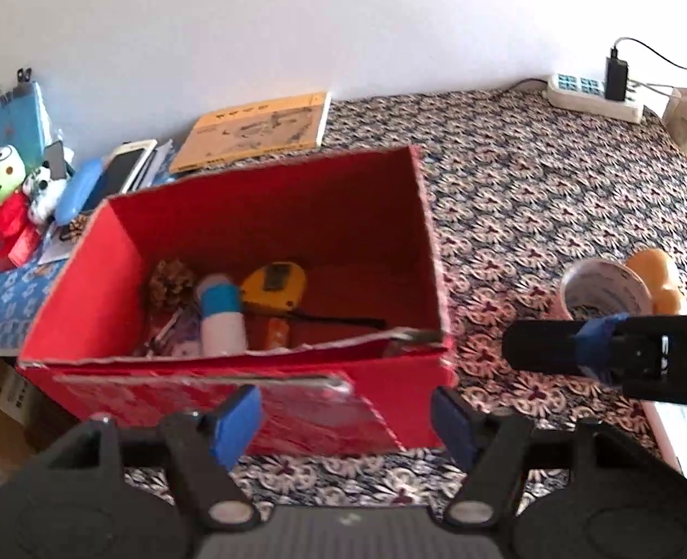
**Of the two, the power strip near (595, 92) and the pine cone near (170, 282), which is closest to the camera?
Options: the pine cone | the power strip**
the pine cone

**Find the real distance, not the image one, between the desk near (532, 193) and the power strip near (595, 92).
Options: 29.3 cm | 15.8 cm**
29.3 cm

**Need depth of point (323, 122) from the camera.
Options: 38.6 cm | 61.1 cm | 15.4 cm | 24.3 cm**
61.1 cm

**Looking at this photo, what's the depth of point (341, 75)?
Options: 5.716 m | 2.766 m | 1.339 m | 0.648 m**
0.648 m

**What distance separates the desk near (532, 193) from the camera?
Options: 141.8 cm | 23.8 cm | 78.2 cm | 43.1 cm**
43.1 cm

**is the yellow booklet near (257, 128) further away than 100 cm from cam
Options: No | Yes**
No

